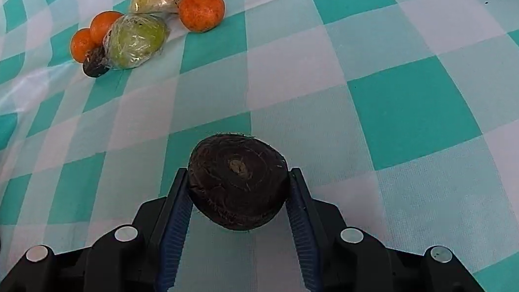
> If the dark brown round fruit at 238,177 and the green fruit at 134,38 swapped places, which one would move rightward in the picture, the dark brown round fruit at 238,177 or the green fruit at 134,38?
The green fruit
> Is it true that the green fruit at 134,38 is anywhere but the right half of the image?
Yes
> Does the orange at 202,9 fall short of being as close to the camera as the dark brown round fruit at 238,177?
Yes
> Using a depth slice that isolates whichever of the dark brown round fruit at 238,177 and the green fruit at 134,38 is nearer, would the slice contain the green fruit at 134,38?
No
